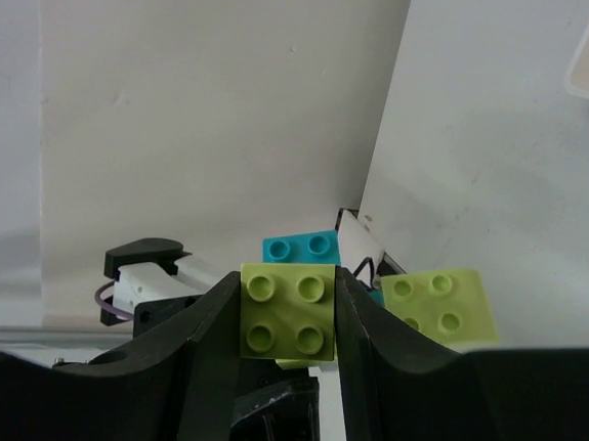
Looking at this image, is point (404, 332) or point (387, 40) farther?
point (387, 40)

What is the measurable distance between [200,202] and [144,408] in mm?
715

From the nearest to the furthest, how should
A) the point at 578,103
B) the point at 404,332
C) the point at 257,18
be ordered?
1. the point at 404,332
2. the point at 578,103
3. the point at 257,18

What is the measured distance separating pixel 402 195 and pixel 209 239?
1.238ft

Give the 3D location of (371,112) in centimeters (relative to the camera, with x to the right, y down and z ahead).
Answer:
(14.8, -20.8, 77.4)

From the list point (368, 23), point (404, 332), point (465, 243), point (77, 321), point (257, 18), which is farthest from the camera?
point (77, 321)

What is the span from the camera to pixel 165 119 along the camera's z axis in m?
0.683

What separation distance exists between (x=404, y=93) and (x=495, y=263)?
0.331 m

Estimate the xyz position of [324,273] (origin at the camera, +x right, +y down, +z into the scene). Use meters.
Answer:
(0.010, 0.018, 0.135)

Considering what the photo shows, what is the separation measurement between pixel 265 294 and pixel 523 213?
34.0cm

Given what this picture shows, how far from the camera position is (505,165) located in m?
0.412

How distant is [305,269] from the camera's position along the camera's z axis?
13.5 centimetres

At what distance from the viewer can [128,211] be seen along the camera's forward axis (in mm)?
719

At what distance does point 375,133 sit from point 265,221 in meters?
0.277

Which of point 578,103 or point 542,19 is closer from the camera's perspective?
point 578,103

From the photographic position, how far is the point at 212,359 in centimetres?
9.1

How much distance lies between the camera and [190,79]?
0.672m

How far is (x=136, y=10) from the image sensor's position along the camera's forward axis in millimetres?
619

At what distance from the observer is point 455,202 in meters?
0.487

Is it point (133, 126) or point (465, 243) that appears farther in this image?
point (133, 126)

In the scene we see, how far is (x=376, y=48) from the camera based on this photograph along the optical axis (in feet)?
2.400

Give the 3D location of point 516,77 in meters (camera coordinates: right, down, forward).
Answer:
(0.228, -0.147, 0.408)

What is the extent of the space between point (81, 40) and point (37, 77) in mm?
89
